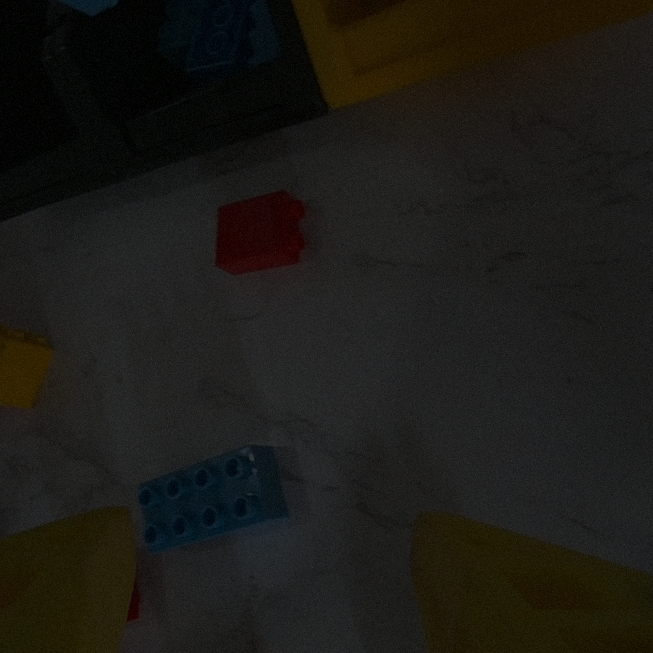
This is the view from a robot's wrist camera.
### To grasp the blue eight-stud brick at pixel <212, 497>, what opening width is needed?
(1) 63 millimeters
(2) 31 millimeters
2

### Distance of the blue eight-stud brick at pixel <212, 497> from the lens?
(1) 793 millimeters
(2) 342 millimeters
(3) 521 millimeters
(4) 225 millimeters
4

